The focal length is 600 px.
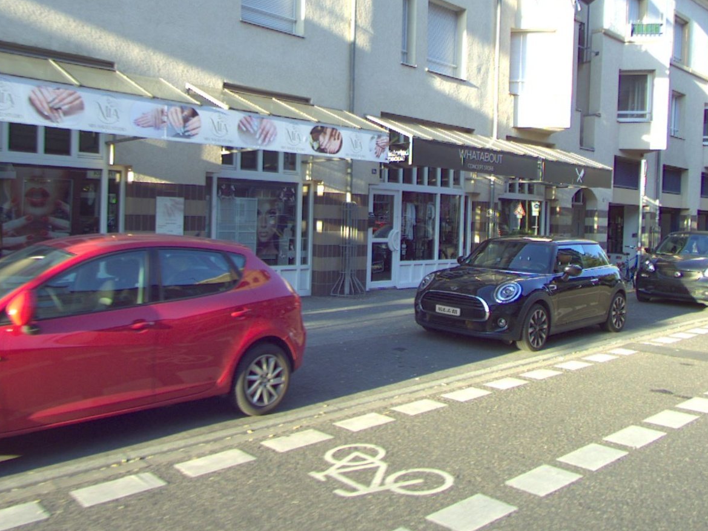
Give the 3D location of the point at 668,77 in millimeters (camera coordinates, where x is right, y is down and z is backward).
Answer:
(11206, -6599, -23468)

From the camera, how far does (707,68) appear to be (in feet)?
85.4

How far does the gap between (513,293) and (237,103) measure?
5576 millimetres

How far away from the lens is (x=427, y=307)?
8.59 meters

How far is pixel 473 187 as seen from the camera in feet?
50.6

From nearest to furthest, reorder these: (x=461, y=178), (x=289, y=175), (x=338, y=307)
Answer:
1. (x=338, y=307)
2. (x=289, y=175)
3. (x=461, y=178)

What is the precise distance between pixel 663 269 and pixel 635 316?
10.2 feet

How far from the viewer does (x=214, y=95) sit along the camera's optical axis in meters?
8.75

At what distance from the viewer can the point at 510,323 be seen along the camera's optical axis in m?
8.00

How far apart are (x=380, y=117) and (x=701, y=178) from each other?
19.4m

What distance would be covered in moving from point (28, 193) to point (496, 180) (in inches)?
447

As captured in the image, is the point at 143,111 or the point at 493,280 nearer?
the point at 143,111

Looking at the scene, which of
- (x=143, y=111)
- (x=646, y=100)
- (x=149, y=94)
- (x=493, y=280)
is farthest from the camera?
(x=646, y=100)

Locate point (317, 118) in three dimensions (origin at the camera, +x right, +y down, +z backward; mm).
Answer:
(-729, -2761, -11688)

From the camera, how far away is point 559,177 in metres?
15.6

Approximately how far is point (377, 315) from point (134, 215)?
4166 millimetres

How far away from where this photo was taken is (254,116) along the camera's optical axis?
8.84m

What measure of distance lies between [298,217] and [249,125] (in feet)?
10.1

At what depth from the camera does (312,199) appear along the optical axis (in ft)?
38.8

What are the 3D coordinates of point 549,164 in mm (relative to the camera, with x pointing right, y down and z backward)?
(4554, -2340, -15121)

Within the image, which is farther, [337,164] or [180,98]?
[337,164]

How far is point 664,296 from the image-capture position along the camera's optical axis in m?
14.7
